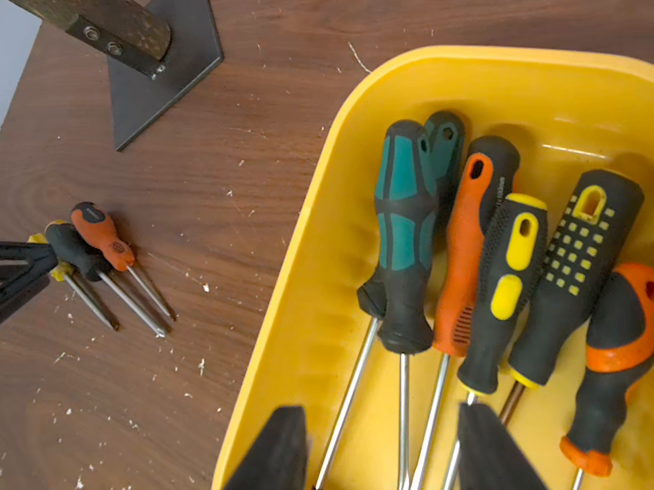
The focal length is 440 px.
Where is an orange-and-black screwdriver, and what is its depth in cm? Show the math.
Pixel: (628, 318)
Edge pixels: (575, 465), (649, 267)
Size in pixels = √((649 - 575)² + (465 - 267)²) = 211 px
Real size ≈ 8.1 cm
Depth = focal length × real size / size in pixels = 440 × 8.1 / 211 = 16.9 cm
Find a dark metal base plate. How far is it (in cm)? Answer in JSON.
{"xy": [142, 97], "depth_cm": 44.2}
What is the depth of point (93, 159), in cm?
46.5
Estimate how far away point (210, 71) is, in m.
0.41
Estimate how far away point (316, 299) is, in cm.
22.9
